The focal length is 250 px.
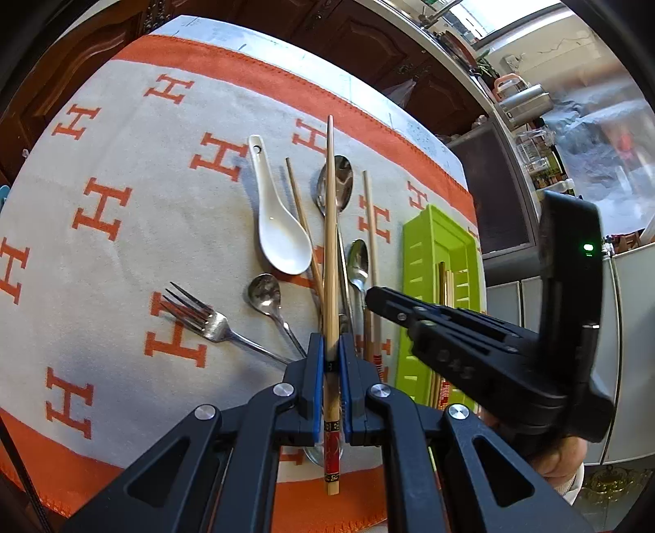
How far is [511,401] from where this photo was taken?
0.07m

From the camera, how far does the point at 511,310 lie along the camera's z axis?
595 millimetres

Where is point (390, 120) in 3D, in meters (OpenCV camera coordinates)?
(0.108, -0.265, 0.355)

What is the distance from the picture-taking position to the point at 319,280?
21.4cm

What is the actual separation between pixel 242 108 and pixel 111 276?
0.654ft

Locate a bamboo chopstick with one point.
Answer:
[330,245]

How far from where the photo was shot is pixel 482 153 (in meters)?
0.74

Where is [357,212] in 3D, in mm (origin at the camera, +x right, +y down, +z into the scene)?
(33, -68, 257)

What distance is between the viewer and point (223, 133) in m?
0.19

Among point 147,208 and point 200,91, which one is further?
point 200,91

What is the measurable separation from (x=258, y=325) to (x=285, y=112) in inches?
8.89

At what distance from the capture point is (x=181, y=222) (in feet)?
0.54

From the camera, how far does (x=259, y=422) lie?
0.207 feet

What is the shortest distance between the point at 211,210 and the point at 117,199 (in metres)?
0.08

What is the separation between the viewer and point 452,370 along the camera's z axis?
0.10m

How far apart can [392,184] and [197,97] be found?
0.26m

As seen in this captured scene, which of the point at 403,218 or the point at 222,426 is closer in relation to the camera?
the point at 222,426
